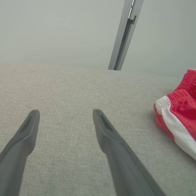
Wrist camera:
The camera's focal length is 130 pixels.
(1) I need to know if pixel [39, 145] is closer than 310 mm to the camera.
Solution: yes
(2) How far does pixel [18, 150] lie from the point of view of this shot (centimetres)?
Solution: 6.2 cm
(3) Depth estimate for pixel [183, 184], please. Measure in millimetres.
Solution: 185 mm
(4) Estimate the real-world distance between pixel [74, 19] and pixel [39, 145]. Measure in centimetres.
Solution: 59.9 cm
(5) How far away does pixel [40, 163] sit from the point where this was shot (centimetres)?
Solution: 16.0 cm
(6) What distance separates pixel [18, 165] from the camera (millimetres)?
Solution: 58 mm
